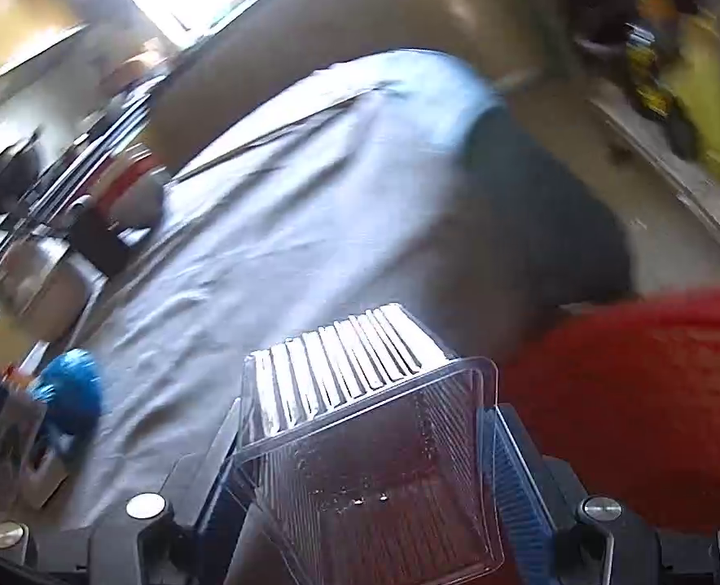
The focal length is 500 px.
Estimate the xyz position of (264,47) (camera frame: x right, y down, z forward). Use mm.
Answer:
(-319, -806, 1497)

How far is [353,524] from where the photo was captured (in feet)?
0.484

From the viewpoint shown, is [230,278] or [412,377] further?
[230,278]

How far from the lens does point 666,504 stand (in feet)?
0.788

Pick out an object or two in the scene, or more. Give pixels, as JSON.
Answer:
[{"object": "clear ribbed plastic container", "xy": [369, 454]}]

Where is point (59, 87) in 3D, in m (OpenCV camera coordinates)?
(-1.450, -0.969, 1.944)

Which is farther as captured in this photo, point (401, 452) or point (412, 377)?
point (401, 452)

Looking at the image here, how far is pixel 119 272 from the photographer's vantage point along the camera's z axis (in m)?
0.700

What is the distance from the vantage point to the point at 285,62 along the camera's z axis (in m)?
1.523

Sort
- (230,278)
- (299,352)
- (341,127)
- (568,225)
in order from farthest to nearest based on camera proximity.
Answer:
(341,127)
(230,278)
(568,225)
(299,352)

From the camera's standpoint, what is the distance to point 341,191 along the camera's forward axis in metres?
0.374

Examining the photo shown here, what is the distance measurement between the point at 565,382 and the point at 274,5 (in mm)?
1565

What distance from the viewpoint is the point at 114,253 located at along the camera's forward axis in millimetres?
695

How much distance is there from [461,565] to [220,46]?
5.635 feet

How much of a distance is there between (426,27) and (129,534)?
163.3 cm

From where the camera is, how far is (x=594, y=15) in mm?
827

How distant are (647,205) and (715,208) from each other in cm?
34.0

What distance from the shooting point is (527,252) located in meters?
0.258
